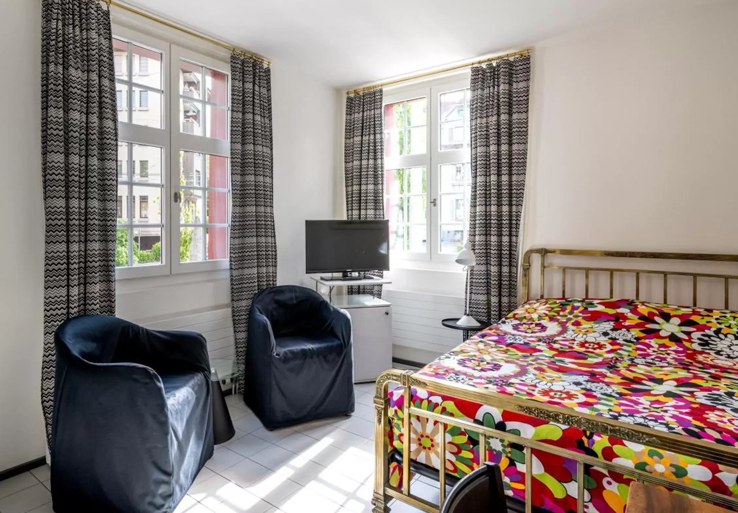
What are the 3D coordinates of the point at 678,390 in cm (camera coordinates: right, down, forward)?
(130, 56, 180)

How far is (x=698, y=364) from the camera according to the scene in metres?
2.16

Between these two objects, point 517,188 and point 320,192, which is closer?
point 517,188

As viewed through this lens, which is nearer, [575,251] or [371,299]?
[575,251]

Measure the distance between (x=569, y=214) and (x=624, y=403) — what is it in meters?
1.85

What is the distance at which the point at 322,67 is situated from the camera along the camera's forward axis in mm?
3842

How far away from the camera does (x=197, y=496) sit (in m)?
2.21

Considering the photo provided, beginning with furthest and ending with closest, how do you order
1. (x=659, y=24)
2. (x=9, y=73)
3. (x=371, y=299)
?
(x=371, y=299) → (x=659, y=24) → (x=9, y=73)

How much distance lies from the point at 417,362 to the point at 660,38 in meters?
3.12

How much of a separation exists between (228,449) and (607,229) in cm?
290

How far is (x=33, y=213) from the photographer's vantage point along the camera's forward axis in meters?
2.45

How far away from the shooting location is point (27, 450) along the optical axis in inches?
97.0

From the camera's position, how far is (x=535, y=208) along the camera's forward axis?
3383 mm

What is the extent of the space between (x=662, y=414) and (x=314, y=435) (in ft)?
6.52

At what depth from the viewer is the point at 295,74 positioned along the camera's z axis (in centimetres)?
393

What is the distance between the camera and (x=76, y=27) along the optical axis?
2.49 m

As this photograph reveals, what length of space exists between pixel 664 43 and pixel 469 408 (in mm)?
2797

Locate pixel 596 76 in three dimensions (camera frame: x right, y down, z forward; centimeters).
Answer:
(164, -130, 306)

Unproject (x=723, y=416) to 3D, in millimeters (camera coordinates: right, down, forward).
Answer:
(1271, 571, 1541)

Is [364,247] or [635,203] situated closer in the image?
[635,203]

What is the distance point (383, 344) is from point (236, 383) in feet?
3.91

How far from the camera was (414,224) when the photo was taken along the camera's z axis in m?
4.15

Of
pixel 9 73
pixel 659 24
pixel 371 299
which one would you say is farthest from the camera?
pixel 371 299
